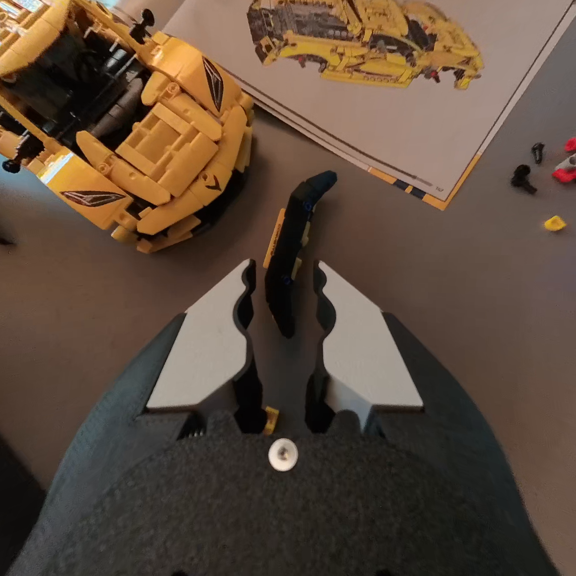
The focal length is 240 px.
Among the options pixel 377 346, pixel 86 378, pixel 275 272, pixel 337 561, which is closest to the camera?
pixel 337 561

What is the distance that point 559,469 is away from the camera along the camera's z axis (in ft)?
0.41

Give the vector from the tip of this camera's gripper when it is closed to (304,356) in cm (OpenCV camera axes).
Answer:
(1.1, 5.8, -0.2)

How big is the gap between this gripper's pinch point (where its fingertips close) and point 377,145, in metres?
0.11

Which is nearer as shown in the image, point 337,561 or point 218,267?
point 337,561

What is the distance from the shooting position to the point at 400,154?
0.17 m

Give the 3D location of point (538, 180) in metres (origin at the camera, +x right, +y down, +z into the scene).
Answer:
(0.161, -0.069, 0.155)

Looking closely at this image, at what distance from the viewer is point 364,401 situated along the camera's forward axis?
0.207 feet

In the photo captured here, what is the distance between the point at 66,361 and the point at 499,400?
271 mm

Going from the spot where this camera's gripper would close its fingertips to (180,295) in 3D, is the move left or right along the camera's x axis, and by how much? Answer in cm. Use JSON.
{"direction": "left", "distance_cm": 7.3}

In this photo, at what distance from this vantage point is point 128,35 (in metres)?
0.15

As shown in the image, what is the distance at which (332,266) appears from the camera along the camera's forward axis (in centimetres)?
16.0

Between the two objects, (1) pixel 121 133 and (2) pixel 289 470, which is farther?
(1) pixel 121 133

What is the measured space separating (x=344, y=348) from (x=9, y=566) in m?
0.21

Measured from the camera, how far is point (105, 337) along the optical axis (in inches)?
6.53

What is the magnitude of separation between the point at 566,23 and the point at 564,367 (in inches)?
9.54

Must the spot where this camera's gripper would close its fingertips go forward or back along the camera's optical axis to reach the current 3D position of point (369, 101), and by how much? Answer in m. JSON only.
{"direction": "forward", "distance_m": 0.026}

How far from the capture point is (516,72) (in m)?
0.17

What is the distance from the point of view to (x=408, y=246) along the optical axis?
15.6 cm

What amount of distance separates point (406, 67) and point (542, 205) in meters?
0.14

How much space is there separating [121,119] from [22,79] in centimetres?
6.6

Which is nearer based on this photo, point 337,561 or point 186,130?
point 337,561

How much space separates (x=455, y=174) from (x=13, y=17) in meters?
0.28

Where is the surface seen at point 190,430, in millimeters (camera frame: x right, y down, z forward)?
(-24, 36, 61)

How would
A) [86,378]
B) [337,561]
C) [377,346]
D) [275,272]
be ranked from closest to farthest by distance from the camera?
[337,561] < [377,346] < [275,272] < [86,378]

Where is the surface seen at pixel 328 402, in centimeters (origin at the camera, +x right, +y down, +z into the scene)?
(1.3, 3.6, 7.7)

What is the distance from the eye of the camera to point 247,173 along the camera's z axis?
179mm
